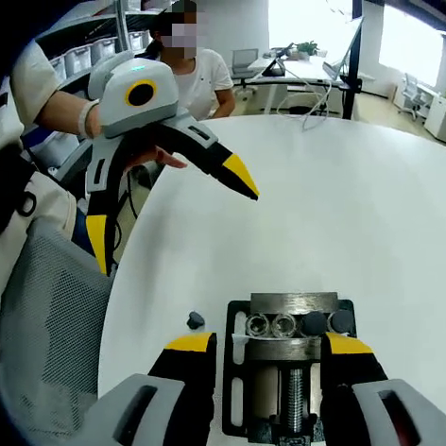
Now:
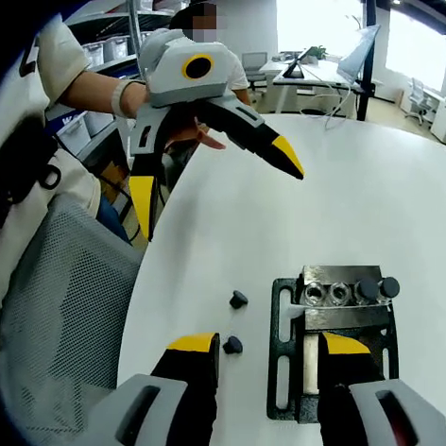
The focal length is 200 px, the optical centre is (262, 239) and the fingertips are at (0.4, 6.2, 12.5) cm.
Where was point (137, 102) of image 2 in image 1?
[97, 128]
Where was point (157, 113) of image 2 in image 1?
[110, 144]
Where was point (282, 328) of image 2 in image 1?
[236, 350]
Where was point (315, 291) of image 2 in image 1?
[259, 321]
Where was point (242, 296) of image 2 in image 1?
[198, 317]
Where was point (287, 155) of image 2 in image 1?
[239, 176]
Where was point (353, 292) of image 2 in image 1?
[301, 324]
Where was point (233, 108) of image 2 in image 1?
[185, 128]
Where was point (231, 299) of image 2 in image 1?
[188, 321]
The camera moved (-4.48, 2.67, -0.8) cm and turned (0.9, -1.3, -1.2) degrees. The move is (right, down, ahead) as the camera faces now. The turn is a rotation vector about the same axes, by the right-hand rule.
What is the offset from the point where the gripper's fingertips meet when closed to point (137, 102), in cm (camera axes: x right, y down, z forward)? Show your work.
Same point in image 1: (97, 128)
Lens distortion: too large to triangulate
Depth: about 15.7 cm
Right of the camera: about -14.6 cm
Down from the camera: about -15.9 cm
From the fingertips = (right, down, depth) - fingertips = (-14.6, -15.9, 15.7) - (0.4, 6.2, 12.5) = (-15.0, -22.1, 3.2) cm
Between the fingers? no
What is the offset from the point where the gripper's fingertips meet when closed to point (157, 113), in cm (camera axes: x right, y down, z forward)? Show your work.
Same point in image 1: (110, 144)
Lens distortion: too large to triangulate
Depth: about 13.9 cm
Right of the camera: about -9.7 cm
Down from the camera: about -11.6 cm
From the fingertips = (right, down, depth) - fingertips = (-9.7, -11.6, 13.9) - (0.4, 6.2, 12.5) = (-10.1, -17.8, 1.4) cm
Between the fingers? no
